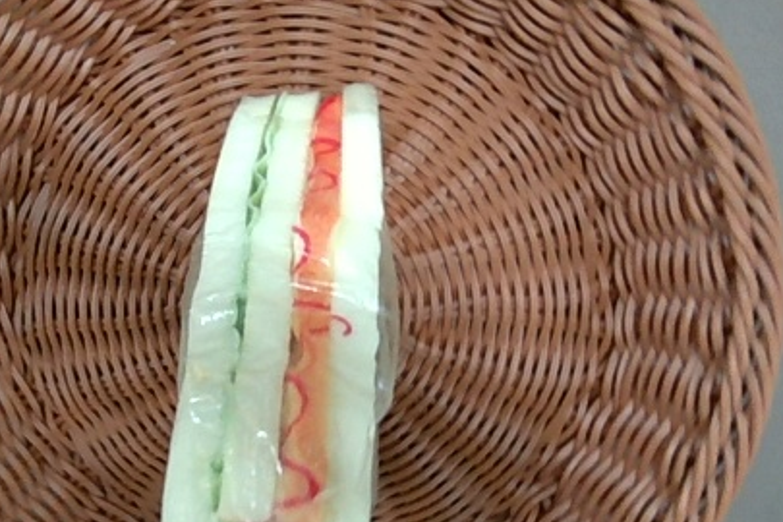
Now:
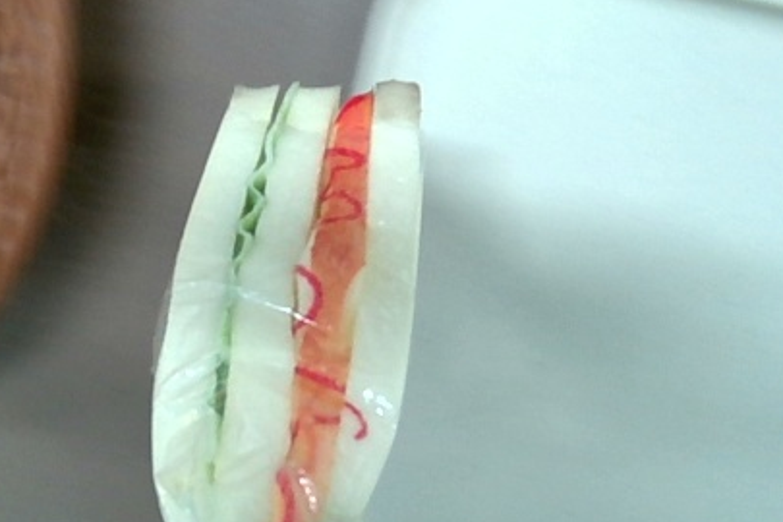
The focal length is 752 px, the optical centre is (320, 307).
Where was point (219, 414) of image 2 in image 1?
moved
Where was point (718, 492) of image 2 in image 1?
out of view
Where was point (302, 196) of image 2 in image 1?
moved
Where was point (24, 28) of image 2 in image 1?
[664, 514]
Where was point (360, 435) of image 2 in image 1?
moved
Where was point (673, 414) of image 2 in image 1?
out of view
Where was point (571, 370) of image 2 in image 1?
out of view
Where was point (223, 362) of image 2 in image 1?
moved
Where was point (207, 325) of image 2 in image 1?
moved
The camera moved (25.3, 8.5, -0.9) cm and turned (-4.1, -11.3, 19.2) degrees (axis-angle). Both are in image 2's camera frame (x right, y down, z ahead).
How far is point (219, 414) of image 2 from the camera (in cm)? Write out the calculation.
In image 1: it moved, so can't triangulate
Depth by eye ≈ 13.3 cm
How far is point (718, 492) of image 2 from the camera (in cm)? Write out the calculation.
In image 1: out of view, so can't triangulate
Depth by eye ≈ 27.7 cm
